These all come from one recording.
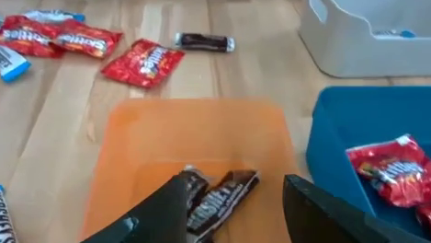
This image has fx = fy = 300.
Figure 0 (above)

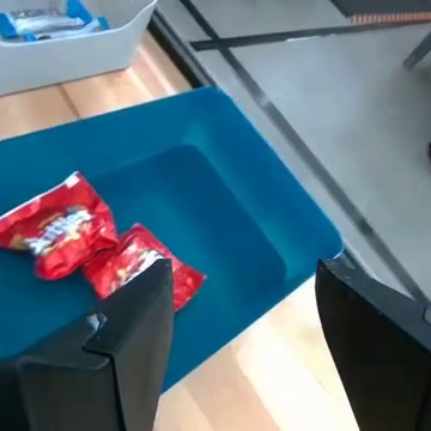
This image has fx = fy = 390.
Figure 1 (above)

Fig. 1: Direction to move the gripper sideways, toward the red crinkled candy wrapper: left.
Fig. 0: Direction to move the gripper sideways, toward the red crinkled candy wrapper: right.
